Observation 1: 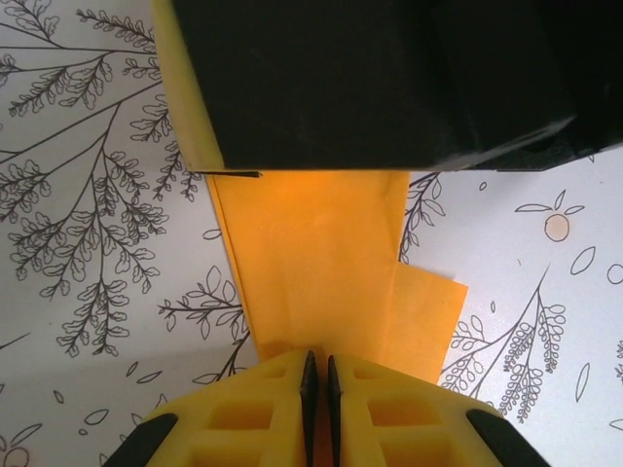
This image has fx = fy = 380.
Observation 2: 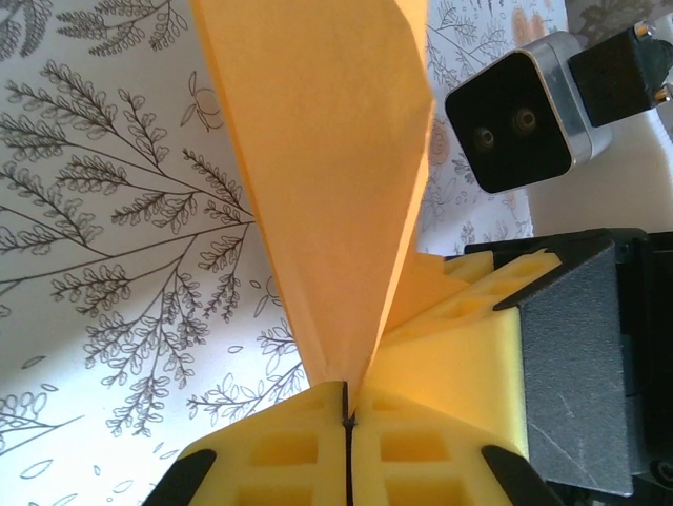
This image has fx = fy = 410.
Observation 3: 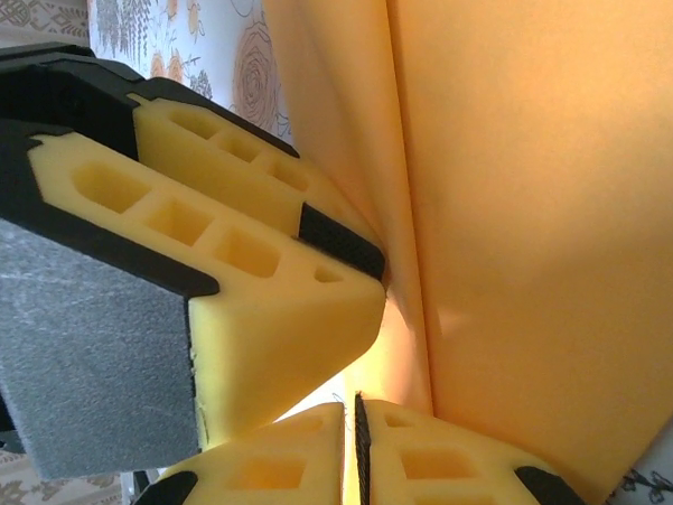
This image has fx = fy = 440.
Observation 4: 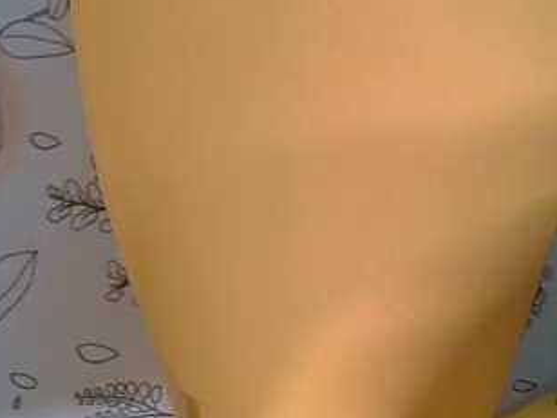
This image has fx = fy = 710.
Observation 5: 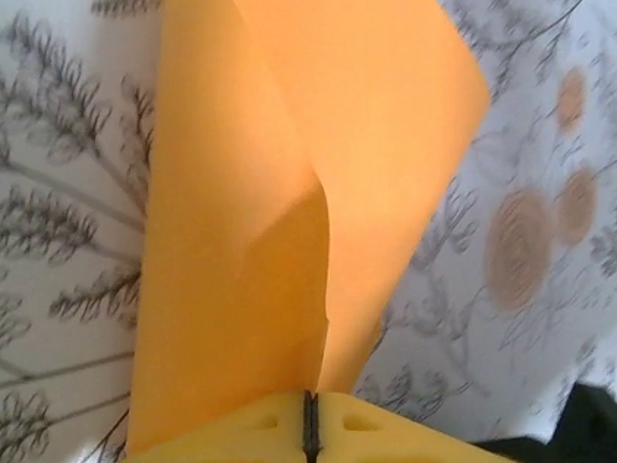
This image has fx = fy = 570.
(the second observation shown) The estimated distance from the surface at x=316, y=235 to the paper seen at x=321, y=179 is 1.1cm.
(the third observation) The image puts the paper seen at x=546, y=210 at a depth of 6.5cm.
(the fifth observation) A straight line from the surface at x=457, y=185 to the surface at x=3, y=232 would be 11.2cm long.
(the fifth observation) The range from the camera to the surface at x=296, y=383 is 9.7cm.
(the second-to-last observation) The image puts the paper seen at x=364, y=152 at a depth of 12.9cm.
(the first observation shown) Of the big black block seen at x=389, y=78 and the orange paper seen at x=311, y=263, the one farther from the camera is the orange paper.
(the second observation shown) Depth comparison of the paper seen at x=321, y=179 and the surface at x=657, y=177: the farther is the surface at x=657, y=177.
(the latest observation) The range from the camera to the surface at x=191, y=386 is 9.7cm.
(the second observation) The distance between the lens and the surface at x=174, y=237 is 13.0cm.
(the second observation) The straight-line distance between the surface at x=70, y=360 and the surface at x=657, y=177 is 17.9cm.
